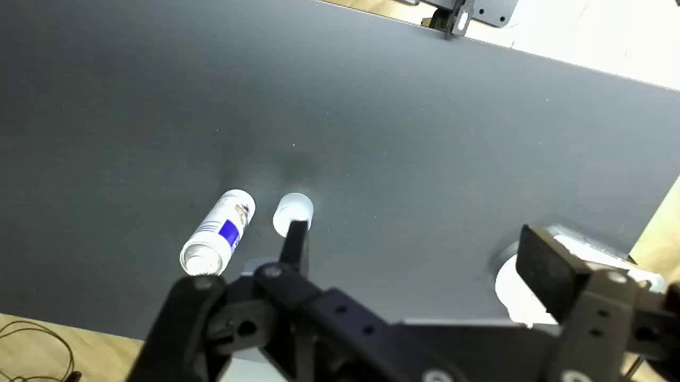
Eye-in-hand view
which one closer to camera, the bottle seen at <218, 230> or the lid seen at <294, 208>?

The bottle

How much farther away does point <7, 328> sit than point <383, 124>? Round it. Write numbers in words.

One hundred thirteen centimetres

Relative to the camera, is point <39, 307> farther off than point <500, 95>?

Yes

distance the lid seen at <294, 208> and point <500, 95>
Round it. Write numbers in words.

Thirty-five centimetres

